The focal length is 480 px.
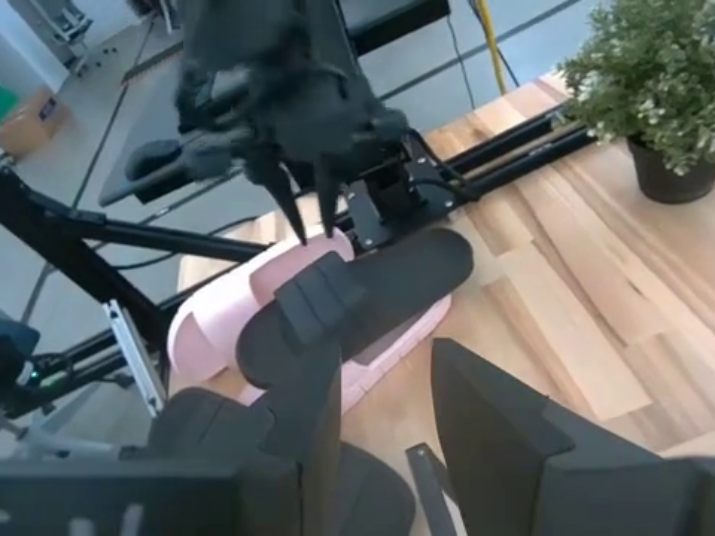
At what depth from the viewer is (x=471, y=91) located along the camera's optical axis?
2.371 meters

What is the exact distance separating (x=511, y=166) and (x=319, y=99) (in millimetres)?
337

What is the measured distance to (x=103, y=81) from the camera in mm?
5720

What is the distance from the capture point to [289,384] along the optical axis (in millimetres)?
80

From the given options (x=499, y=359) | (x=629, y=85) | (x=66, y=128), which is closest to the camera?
(x=629, y=85)

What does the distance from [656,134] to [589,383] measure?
20.7 centimetres

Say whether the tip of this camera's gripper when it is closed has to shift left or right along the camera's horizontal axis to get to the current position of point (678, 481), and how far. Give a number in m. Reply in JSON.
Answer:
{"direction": "right", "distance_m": 0.018}

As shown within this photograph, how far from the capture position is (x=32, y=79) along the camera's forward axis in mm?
5392

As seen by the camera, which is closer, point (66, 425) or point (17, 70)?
point (66, 425)

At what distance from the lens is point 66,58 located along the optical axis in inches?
231.29

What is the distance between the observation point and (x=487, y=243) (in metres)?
0.552

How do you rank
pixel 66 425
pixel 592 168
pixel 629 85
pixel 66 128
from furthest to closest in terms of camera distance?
1. pixel 66 128
2. pixel 66 425
3. pixel 592 168
4. pixel 629 85

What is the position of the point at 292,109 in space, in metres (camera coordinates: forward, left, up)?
(0.342, 0.046, 0.113)

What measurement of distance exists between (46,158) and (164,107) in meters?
4.690

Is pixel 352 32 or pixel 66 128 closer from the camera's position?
pixel 352 32

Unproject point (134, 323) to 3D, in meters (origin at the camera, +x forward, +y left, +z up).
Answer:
(0.615, 0.289, -0.073)

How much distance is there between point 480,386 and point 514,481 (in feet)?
0.056

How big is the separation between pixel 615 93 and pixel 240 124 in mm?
304

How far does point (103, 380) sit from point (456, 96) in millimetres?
2170

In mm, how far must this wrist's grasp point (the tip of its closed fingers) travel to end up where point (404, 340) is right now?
383

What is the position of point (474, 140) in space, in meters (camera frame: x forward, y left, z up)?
(0.681, -0.164, 0.179)

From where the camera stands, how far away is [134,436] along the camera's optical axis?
1.754 meters

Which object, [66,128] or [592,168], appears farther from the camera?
[66,128]

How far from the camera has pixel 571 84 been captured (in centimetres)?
45.1

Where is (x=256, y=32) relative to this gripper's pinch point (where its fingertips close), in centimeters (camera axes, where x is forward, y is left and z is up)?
(17.9, 6.8, 16.1)

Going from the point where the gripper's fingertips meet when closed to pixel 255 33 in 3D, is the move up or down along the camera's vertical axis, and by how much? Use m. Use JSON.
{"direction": "up", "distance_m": 0.161}

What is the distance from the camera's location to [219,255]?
1.938ft
